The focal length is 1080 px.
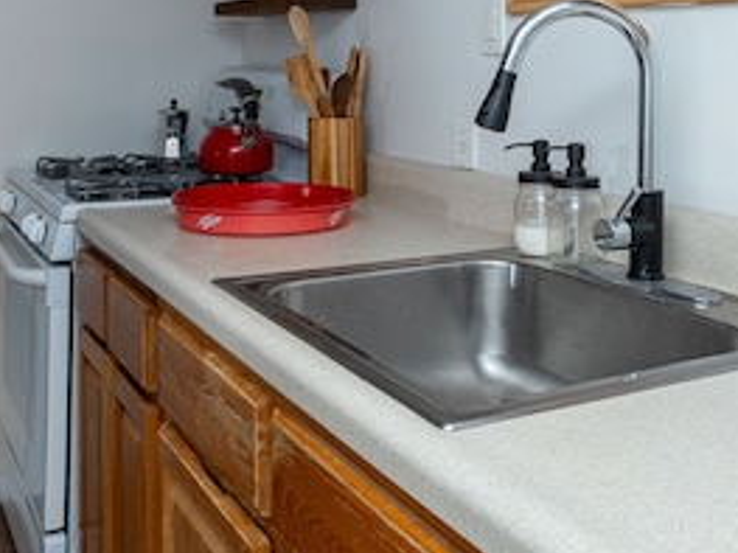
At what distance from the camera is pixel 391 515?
3.11 feet

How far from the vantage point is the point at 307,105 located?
2.54 metres

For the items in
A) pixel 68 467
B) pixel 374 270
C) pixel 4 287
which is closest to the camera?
pixel 374 270

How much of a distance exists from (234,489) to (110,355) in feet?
2.29

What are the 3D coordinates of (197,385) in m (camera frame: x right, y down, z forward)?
(-0.22, 0.14, 1.45)

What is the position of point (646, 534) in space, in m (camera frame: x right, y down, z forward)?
(0.18, 0.17, 0.71)

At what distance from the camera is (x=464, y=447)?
879mm

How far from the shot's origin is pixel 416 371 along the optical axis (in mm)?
1558

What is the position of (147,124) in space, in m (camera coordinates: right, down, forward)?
(-0.63, -0.44, 3.12)

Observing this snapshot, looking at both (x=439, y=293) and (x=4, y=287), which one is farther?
(x=4, y=287)

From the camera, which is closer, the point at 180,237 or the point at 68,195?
the point at 180,237

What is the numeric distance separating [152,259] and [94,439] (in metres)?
0.55

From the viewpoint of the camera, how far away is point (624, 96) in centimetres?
165

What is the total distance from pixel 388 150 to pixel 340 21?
16.0 inches

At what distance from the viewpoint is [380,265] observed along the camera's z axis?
160 cm

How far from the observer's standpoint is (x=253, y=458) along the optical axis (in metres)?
1.25

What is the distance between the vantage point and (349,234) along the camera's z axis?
6.33ft

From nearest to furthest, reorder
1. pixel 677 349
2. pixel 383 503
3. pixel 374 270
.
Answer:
pixel 383 503 → pixel 677 349 → pixel 374 270

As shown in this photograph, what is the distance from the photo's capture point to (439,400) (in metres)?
0.99

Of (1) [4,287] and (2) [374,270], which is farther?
(1) [4,287]

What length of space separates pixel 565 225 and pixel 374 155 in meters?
0.84

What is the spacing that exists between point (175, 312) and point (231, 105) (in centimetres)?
165

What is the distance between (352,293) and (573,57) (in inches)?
22.5
